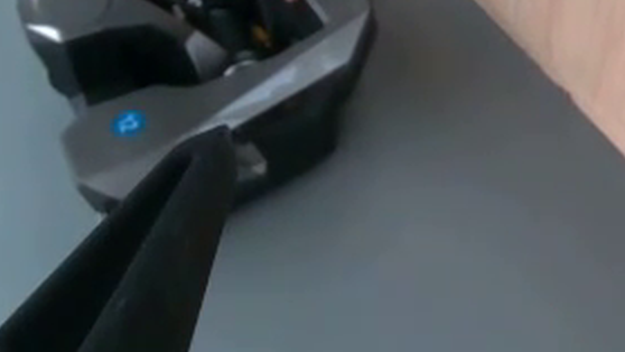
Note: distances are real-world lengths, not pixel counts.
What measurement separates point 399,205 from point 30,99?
72.1cm

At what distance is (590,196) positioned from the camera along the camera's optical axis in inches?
43.96

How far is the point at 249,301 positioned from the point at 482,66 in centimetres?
58.9

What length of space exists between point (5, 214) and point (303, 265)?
0.496 m

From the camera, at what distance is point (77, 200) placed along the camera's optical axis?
50.01 inches

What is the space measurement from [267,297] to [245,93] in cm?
29.8

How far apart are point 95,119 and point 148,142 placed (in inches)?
3.65

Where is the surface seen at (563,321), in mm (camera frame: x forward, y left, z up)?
(1002, -356, -206)

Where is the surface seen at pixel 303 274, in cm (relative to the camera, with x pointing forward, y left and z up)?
(112.0, 0.6, -14.5)

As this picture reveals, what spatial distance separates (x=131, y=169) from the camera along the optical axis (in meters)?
1.033

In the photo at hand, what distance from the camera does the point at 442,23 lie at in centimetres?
140.0

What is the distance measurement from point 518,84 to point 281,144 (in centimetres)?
44.6

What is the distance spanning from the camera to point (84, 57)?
1.223 metres

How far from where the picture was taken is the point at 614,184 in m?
1.124

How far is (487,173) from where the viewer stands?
46.25 inches

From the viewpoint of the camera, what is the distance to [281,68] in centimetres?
113.0

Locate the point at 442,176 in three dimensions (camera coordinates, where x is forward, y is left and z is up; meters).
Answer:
(1.186, -0.216, 0.001)

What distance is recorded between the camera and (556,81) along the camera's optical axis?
4.091 feet
